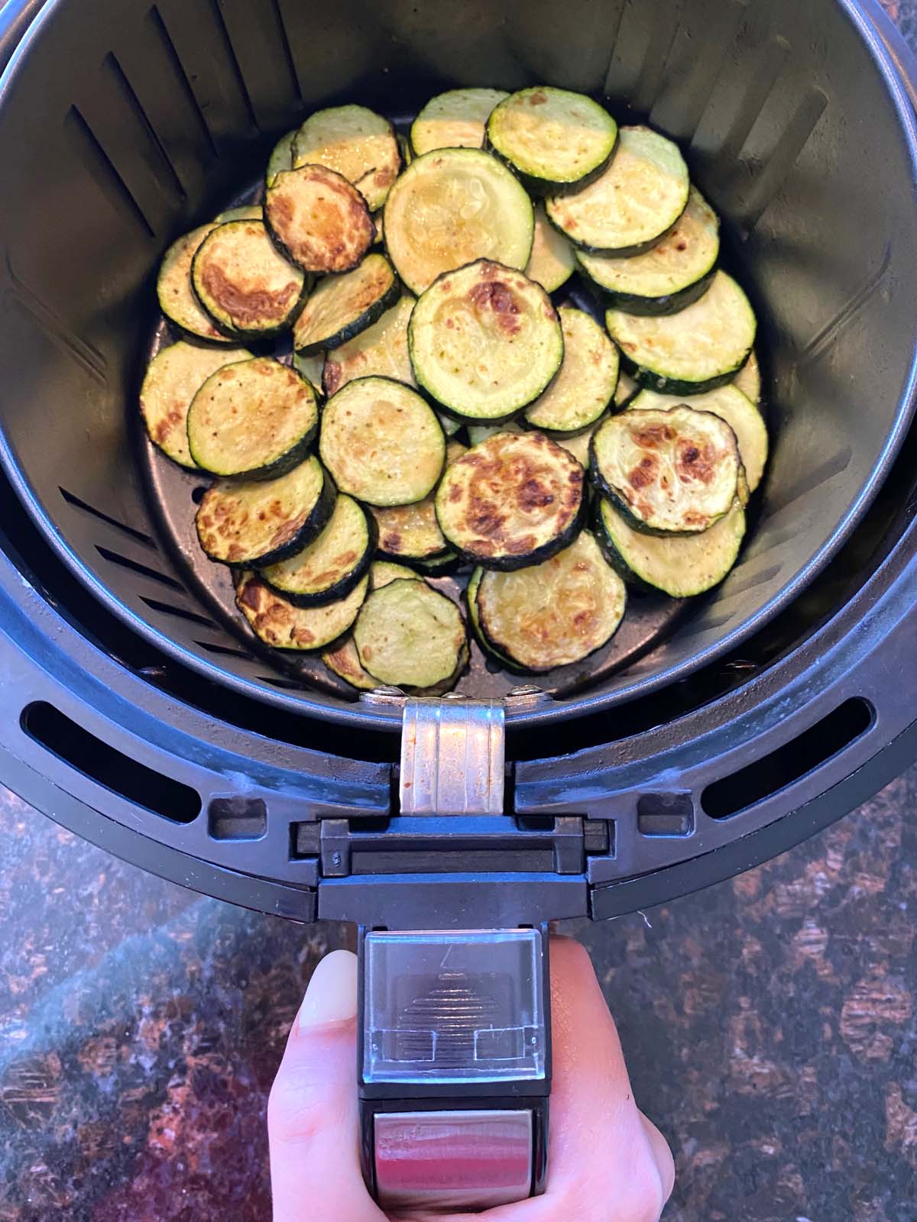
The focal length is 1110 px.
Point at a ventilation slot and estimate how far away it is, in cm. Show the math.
Pixel: (109, 765)
Edges: (22, 712), (196, 816)
Size in pixels = √((196 − 22)² + (816 − 712)²) = 203 px
Physical size ≈ 4.7 cm
Distance = focal length × physical size / size in pixels = 1110 × 4.7 / 203 = 25.7 cm
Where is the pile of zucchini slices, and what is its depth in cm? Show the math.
Pixel: (458, 385)
Edges: (189, 468), (737, 287)
Size in pixels = √((737 − 189)² + (468 − 287)²) = 577 px
Physical size ≈ 17.4 cm
Distance = focal length × physical size / size in pixels = 1110 × 17.4 / 577 = 33.5 cm
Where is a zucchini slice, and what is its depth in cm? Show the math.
Pixel: (484, 341)
Edges: (483, 260), (486, 419)
Size in pixels = √((486 − 483)² + (419 − 260)²) = 159 px
Physical size ≈ 4.7 cm
Distance = focal length × physical size / size in pixels = 1110 × 4.7 / 159 = 32.8 cm
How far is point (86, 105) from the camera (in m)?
0.298
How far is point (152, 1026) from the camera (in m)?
0.327
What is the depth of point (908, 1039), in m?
0.328
